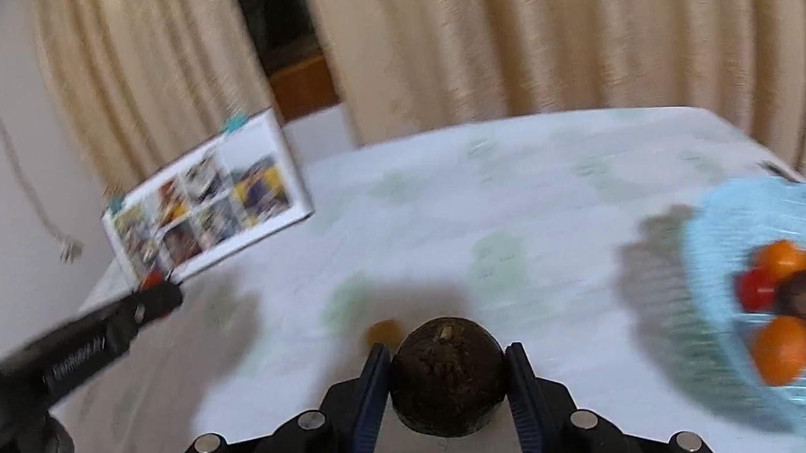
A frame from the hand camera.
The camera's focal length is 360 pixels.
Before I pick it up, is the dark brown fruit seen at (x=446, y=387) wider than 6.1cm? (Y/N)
N

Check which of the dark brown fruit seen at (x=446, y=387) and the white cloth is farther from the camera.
The white cloth

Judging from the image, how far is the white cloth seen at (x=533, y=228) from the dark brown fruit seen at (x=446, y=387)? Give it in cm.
Roughly 21.4cm

